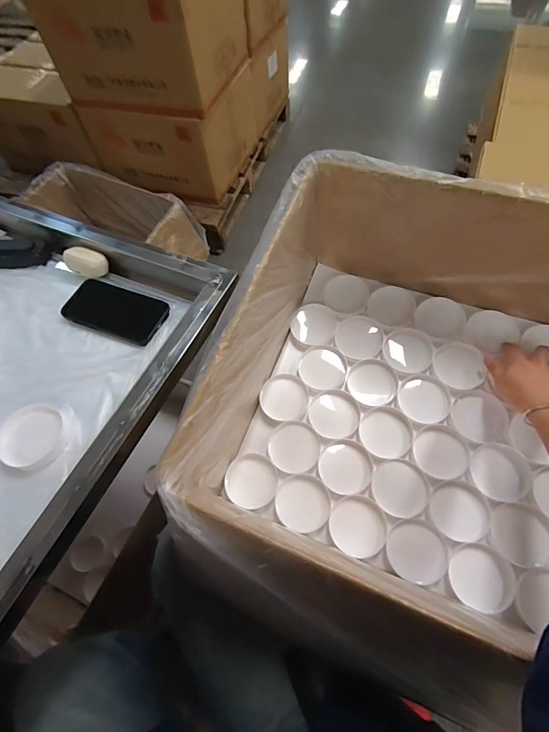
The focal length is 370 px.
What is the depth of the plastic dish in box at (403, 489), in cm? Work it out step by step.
Opposite edges: (399, 460), (399, 518)
Actual span ≈ 8.2 cm
Span in pixels = 518 - 460 = 58 px
Depth = focal length × actual span / span in pixels = 370 × 8.2 / 58 = 52.3 cm
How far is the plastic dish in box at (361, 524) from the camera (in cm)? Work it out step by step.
Opposite edges: (358, 495), (358, 559)
Actual span ≈ 8.7 cm
Span in pixels = 559 - 495 = 64 px
Depth = focal length × actual span / span in pixels = 370 × 8.7 / 64 = 50.3 cm
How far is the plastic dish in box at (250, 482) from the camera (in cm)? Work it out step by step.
Opposite edges: (251, 453), (251, 511)
Actual span ≈ 8.5 cm
Span in pixels = 511 - 453 = 58 px
Depth = focal length × actual span / span in pixels = 370 × 8.5 / 58 = 54.2 cm
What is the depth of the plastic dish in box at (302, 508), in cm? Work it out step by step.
Opposite edges: (302, 475), (302, 534)
Actual span ≈ 8.3 cm
Span in pixels = 534 - 475 = 59 px
Depth = focal length × actual span / span in pixels = 370 × 8.3 / 59 = 52.1 cm
